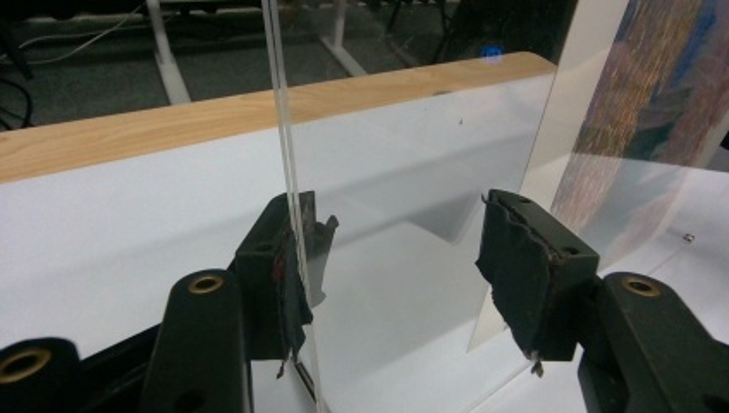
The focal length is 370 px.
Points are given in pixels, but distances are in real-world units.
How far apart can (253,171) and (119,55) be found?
1.66 meters

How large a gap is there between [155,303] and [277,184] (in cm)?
12.0

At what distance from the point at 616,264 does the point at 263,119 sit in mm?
338

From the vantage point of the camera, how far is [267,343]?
77 mm

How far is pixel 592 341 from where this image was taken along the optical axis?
0.07 m

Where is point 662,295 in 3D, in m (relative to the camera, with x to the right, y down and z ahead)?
(0.052, 0.015, 0.065)

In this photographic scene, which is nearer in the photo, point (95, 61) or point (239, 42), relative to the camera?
point (95, 61)

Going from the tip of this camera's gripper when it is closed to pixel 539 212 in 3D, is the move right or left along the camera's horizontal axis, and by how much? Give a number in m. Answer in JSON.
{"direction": "right", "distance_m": 0.033}

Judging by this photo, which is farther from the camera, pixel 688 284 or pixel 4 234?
pixel 688 284

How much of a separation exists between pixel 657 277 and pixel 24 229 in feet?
1.46

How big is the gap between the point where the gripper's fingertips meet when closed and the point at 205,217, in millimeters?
193

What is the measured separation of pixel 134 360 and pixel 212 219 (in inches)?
8.26

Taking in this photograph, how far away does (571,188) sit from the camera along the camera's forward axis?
0.17m

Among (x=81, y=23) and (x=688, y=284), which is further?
(x=81, y=23)

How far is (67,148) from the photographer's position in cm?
31.0

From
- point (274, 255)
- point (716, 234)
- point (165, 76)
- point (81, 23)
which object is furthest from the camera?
point (81, 23)

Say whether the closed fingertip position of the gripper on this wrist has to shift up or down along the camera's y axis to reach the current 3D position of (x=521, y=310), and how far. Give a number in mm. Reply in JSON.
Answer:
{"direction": "down", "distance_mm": 22}

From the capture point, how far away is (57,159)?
30.1 cm

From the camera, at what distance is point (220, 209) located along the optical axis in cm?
26.9

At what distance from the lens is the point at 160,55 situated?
4.753 feet

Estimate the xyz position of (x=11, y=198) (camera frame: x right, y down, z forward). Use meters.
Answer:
(-0.235, -0.006, 0.247)

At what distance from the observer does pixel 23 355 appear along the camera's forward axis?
56mm

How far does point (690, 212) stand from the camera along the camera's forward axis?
347mm

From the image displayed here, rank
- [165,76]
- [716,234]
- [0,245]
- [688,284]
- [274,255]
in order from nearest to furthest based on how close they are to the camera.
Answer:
[274,255]
[0,245]
[688,284]
[716,234]
[165,76]

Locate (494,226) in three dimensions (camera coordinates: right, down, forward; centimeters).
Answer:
(3.4, 0.5, 9.9)

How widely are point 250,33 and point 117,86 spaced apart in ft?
2.35

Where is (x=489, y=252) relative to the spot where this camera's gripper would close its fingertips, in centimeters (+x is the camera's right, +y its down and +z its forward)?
(2.4, 1.0, -1.0)
